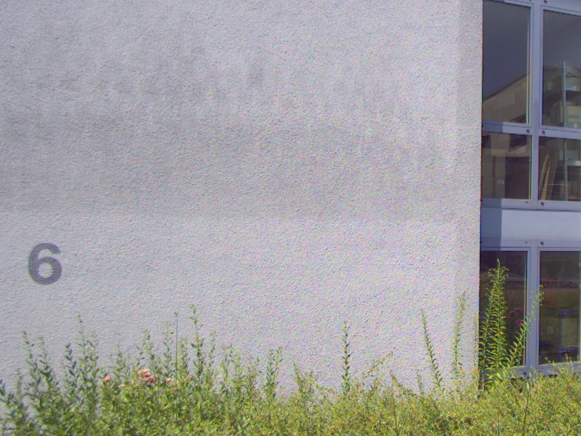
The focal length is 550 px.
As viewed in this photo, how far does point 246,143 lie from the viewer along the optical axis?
623cm

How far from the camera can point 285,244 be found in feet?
20.7

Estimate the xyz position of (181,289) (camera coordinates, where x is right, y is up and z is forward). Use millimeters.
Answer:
(-1140, -743, 6090)

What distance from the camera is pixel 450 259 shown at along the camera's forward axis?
22.0 ft

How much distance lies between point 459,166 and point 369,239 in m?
1.52

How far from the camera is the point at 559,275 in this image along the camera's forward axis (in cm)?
792

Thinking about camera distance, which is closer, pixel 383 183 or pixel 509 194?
pixel 383 183

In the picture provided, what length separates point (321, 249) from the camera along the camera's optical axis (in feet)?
21.1

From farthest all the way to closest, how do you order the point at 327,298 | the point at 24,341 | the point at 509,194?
1. the point at 509,194
2. the point at 327,298
3. the point at 24,341

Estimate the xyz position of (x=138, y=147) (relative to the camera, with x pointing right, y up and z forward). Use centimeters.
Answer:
(-153, 69, 604)

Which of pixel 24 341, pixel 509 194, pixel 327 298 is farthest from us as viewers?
pixel 509 194

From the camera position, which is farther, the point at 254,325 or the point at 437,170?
the point at 437,170

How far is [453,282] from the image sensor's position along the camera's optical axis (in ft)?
21.9

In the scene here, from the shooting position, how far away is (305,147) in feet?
20.9

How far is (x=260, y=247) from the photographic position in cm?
627

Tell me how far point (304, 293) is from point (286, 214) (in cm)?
89

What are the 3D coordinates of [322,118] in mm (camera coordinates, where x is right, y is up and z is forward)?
(395, 1102, 6433)

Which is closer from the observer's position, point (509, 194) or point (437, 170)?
point (437, 170)

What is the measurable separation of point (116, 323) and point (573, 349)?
6.16m

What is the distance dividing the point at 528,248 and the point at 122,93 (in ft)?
17.3

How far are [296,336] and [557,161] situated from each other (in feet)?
14.6

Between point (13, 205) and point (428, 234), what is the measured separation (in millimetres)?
4451

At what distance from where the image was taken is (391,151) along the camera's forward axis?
659 centimetres
